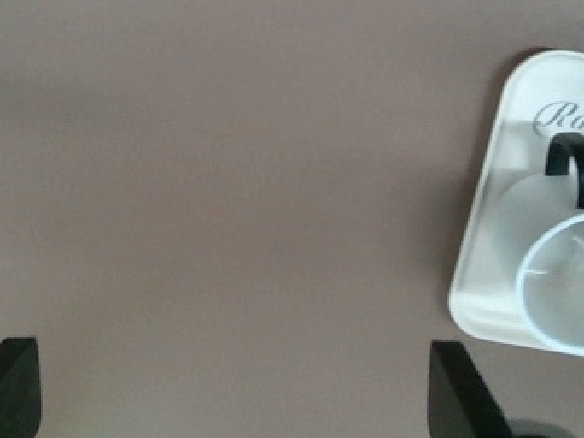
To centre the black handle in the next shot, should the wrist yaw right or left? right
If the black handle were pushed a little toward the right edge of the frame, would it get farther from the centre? yes
